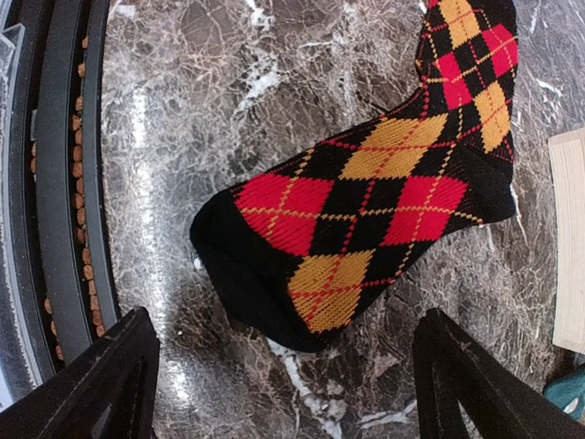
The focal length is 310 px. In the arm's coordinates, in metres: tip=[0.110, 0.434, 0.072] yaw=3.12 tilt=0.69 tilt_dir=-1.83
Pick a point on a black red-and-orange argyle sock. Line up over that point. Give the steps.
Black red-and-orange argyle sock: pixel (303, 242)
Spot straight below the gripper: (266, 298)
Offset right in the picture ≈ 0.015 m
Offset up in the picture ≈ 0.023 m
Picture right, in the arm's axes = (cos(yaw), sin(yaw)) = (cos(3.12), sin(3.12)) = (-1.000, 0.022)
Picture up, in the arm's axes = (-sin(yaw), cos(yaw)) = (-0.022, -1.000)
Move = offset right × picture right + offset up × picture up = 0.015 × (-1.000, 0.022) + 0.023 × (-0.022, -1.000) = (-0.016, -0.023) m
Goal = tip + move = (0.110, 0.434) + (-0.016, -0.023) = (0.094, 0.411) m
Length of the move = √((-0.016)² + (-0.023)²) = 0.028 m
Lined up already (within 0.02 m)? 0.028 ≥ 0.02, so no
